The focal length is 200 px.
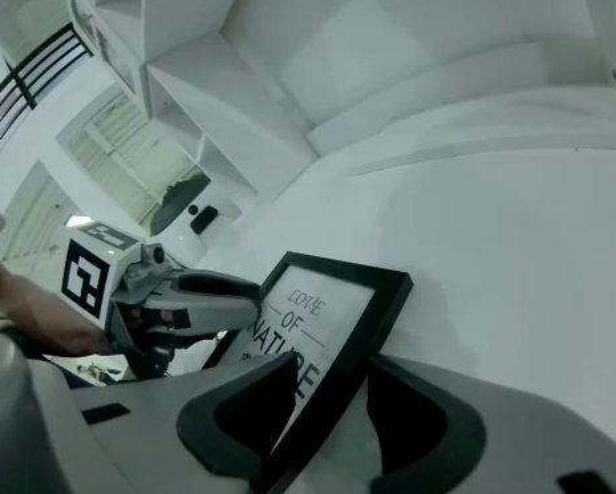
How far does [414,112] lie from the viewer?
1.040 feet

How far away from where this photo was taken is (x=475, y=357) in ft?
0.235

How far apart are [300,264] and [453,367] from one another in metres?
0.154

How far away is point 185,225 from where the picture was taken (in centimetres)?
102.6

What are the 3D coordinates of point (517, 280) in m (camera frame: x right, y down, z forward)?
(0.117, 0.019, 0.077)

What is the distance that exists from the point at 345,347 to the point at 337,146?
534mm

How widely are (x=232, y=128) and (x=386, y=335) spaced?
571mm

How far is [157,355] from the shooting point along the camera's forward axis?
6.63 inches

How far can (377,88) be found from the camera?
0.347 m

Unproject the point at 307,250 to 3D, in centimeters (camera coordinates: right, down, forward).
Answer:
(-0.1, 0.4, 25.3)

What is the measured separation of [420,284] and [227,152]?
0.532 metres

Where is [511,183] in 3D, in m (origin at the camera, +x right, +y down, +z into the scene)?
(0.164, -0.054, 0.112)

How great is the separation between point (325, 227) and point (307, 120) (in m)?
0.465

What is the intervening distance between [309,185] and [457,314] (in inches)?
15.97

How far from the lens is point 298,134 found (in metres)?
0.571

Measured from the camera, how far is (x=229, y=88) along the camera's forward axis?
450 millimetres

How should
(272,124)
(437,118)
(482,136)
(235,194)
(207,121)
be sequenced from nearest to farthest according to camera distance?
(482,136) → (437,118) → (207,121) → (272,124) → (235,194)

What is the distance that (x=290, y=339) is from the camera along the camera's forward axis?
0.150 m

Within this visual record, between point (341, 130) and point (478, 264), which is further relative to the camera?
point (341, 130)

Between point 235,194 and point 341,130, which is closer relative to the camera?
point 341,130

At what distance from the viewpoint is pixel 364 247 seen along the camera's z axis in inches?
7.30

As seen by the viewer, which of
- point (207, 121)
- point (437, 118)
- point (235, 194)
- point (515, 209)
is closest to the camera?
point (515, 209)
